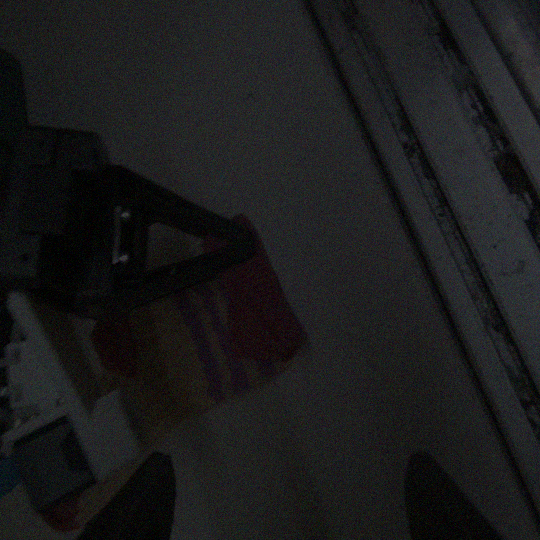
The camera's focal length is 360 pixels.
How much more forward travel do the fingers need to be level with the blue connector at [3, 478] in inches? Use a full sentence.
Measured along the approach axis, the fingertips are short of the blue connector at [3, 478] by 1.6 inches.
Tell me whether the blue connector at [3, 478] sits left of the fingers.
yes
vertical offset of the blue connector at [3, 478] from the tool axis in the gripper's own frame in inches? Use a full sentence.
The TCP, moving up or down in the tool frame to center on the blue connector at [3, 478], needs to go 2.3 inches down.
